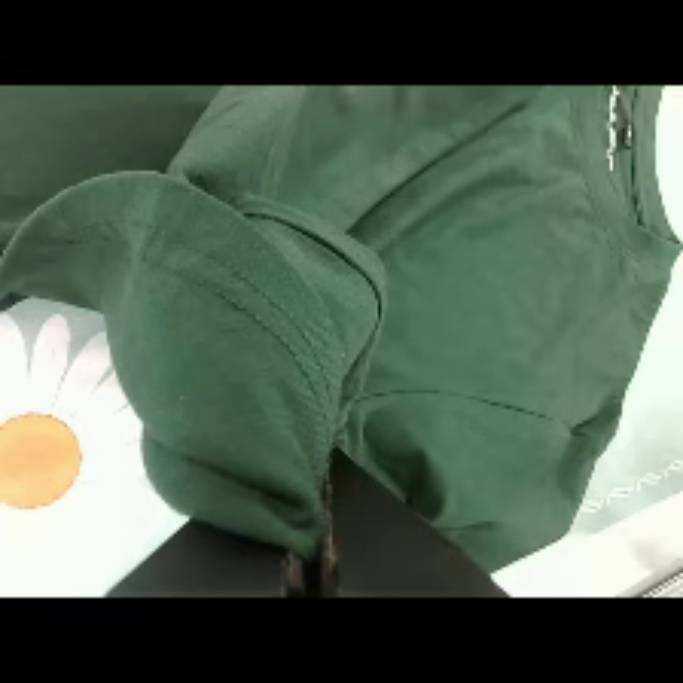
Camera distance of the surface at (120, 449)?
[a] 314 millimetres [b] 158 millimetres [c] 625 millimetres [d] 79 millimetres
[a] 314 millimetres

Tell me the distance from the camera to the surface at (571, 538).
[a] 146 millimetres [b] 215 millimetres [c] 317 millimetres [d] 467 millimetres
[d] 467 millimetres

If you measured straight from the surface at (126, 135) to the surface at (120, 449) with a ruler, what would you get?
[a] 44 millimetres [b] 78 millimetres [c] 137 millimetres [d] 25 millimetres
[c] 137 millimetres

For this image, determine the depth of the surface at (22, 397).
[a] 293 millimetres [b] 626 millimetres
[a] 293 millimetres

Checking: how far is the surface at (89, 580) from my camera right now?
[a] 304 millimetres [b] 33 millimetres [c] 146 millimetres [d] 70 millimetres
[a] 304 millimetres

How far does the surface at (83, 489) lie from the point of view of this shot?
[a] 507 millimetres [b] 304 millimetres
[b] 304 millimetres

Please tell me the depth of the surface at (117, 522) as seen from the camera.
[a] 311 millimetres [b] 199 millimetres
[a] 311 millimetres

